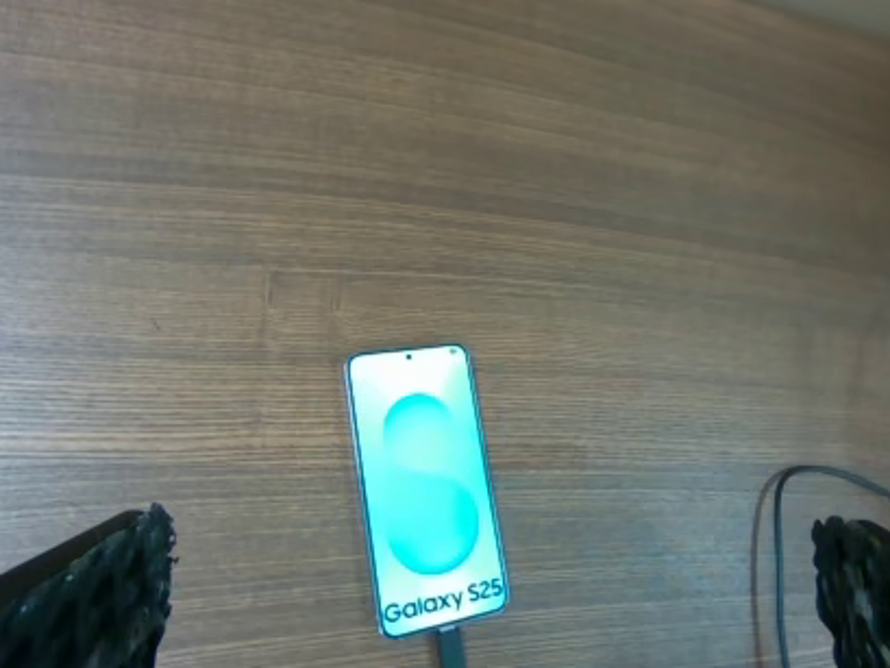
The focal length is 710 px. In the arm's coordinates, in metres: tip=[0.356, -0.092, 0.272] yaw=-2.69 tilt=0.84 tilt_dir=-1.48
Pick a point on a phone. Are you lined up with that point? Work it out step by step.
Phone: pixel (410, 386)
Spot straight below the gripper: (286, 536)
Gap right in the image ≈ 0.057 m
Gap up in the image ≈ 0.079 m
Image right, in the arm's axes = (cos(yaw), sin(yaw)) = (cos(-2.69), sin(-2.69)) = (-0.900, -0.436)
Image up, in the arm's axes = (-sin(yaw), cos(yaw)) = (0.436, -0.900)
Move = gap right × image right + gap up × image up = 0.057 × (-0.900, -0.436) + 0.079 × (0.436, -0.900) = (-0.017, -0.096) m
Target = tip + move = (0.356, -0.092) + (-0.017, -0.096) = (0.339, -0.188) m
Distance to move = √((-0.017)² + (-0.096)²) = 0.097 m
Lined up (within 0.02 m)? 0.097 ≥ 0.02, so no
